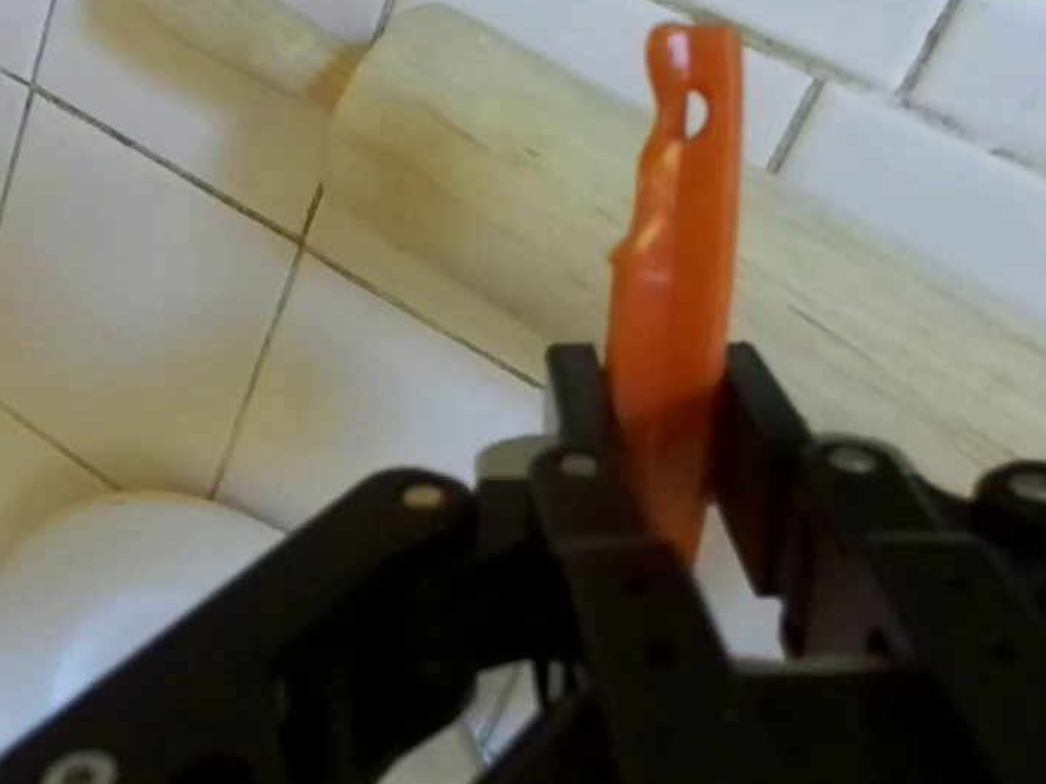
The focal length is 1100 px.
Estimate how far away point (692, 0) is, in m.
0.265
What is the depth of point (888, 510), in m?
0.117
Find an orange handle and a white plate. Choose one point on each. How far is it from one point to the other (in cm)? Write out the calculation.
Orange handle: pixel (674, 261), depth ≈ 15.4 cm
White plate: pixel (142, 549), depth ≈ 34.5 cm
Offset across the image ≈ 15.6 cm
Depth offset = 34.5 - 15.4 = 19.1 cm
Total distance = √(offset across the image² + depth offset²) = √(15.6² + 19.1²) = 24.7 cm
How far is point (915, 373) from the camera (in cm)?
20.5
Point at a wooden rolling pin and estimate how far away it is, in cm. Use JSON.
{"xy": [482, 160], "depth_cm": 23.2}
